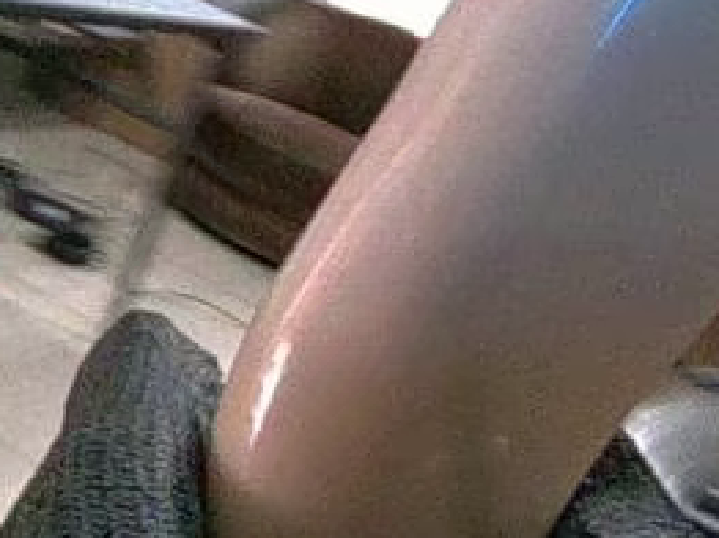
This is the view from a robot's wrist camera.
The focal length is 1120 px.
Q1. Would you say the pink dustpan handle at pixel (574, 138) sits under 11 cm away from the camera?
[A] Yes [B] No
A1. A

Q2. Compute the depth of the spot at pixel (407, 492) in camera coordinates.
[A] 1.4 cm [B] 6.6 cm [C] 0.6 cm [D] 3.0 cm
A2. B

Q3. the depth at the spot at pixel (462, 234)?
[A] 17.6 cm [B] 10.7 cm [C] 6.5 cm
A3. C

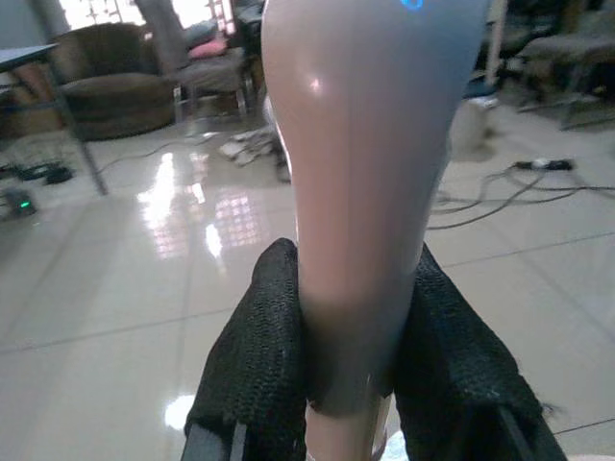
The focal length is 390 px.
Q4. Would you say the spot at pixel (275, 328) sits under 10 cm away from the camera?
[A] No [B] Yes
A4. B

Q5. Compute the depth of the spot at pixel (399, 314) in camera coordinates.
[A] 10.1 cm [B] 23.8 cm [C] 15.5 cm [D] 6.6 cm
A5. D

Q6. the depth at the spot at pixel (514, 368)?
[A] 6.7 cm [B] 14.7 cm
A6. A

